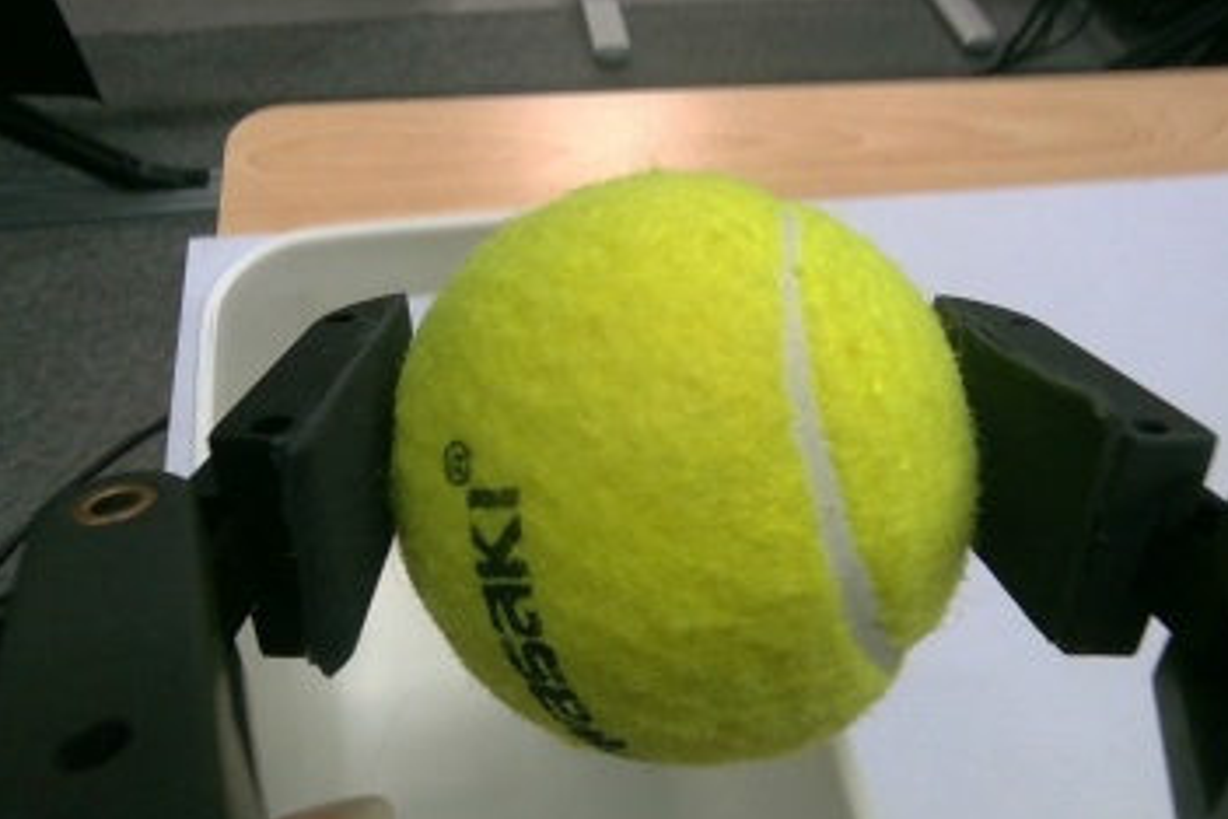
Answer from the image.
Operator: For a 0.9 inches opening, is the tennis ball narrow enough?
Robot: No.
